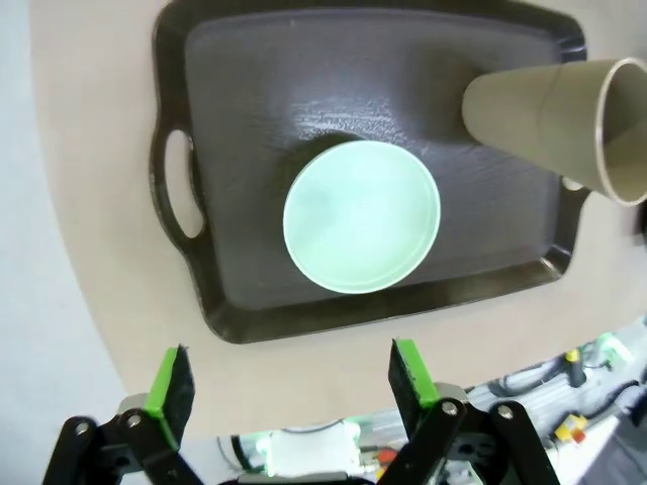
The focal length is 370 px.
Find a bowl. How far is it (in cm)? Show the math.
Pixel: (361, 215)
Edges: (282, 217), (440, 217)
Apparent span = 440 - 282 = 158 px
True span ≈ 11.6 cm
Distance from the camera = focal length * true span / apparent span = 370 * 11.6 / 158 = 27.2 cm
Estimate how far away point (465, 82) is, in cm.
28.0
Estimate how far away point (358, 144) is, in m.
0.23
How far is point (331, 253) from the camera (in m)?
0.28
